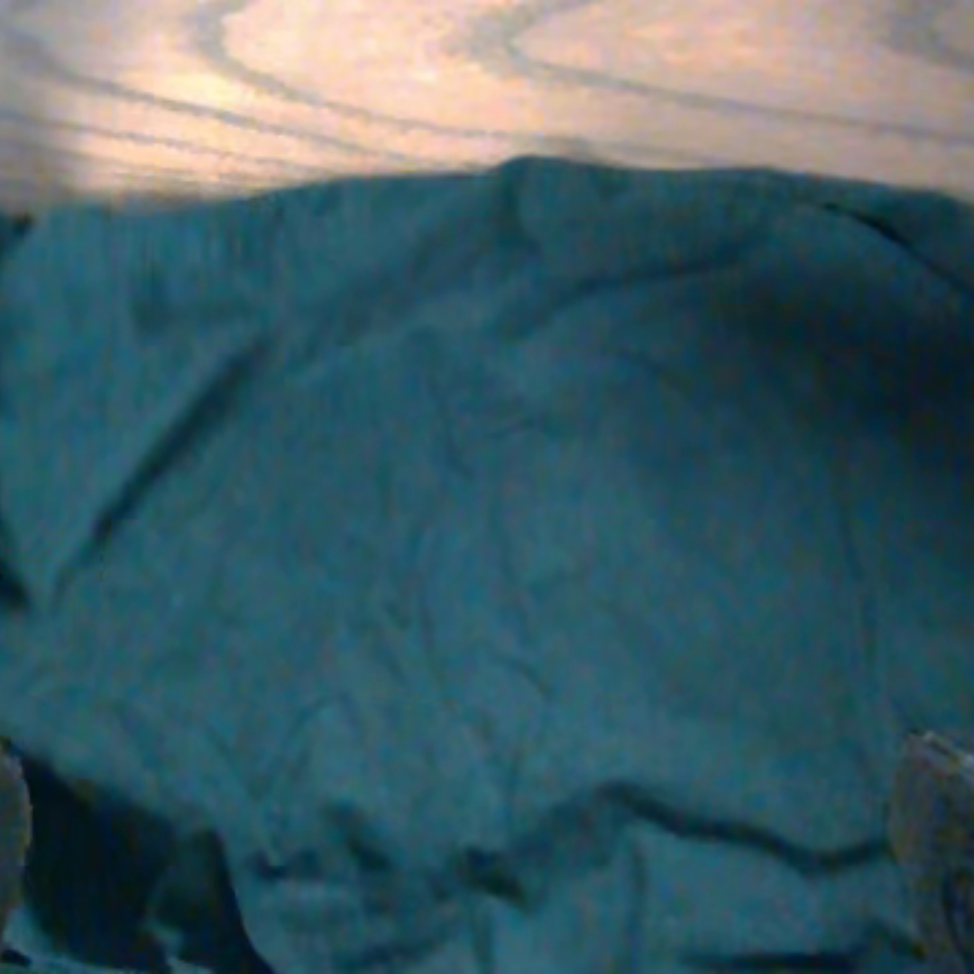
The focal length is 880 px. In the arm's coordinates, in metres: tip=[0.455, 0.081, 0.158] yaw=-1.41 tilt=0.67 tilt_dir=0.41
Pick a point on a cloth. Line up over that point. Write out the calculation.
Cloth: pixel (453, 518)
Spot straight below the gripper: (560, 724)
Error right in the picture ≈ -0.032 m
Error up in the picture ≈ 0.063 m
Picture right, in the arm's axes = (cos(yaw), sin(yaw)) = (cos(-1.41), sin(-1.41)) = (0.160, -0.987)
Picture up, in the arm's axes = (-sin(yaw), cos(yaw)) = (0.987, 0.160)
Move = error right × picture right + error up × picture up = -0.032 × (0.160, -0.987) + 0.063 × (0.987, 0.160) = (0.057, 0.042) m
New position = tip + move = (0.455, 0.081) + (0.057, 0.042) = (0.512, 0.123) m
Length of the move = √(0.057² + 0.042²) = 0.071 m
Lined up before moving (within 0.02 m)? 0.071 ≥ 0.02, so no
